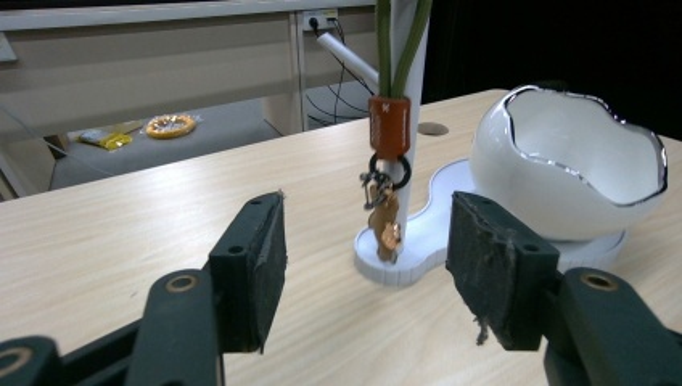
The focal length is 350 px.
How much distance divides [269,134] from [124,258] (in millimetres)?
1863

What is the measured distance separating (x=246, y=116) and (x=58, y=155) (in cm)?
103.9

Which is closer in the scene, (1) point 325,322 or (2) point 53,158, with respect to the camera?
(1) point 325,322

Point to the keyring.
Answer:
(386,193)

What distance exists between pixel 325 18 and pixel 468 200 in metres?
1.681

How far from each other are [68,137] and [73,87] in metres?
0.975

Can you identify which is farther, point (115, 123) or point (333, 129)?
point (115, 123)

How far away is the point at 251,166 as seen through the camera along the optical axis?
41.4 cm

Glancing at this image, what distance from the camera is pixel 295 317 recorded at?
236 millimetres

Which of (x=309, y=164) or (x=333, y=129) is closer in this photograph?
(x=309, y=164)

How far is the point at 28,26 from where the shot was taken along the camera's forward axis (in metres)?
1.073

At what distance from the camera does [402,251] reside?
0.888 feet

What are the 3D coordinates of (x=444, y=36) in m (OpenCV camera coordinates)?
(0.395, -0.598, 1.324)

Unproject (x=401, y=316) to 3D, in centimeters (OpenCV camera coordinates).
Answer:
(4.1, 8.3, 23.6)

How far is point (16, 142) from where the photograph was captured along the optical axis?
1376 mm

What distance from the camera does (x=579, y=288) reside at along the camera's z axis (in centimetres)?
6.3

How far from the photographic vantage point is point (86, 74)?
4.129ft

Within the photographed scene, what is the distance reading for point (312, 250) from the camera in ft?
0.956
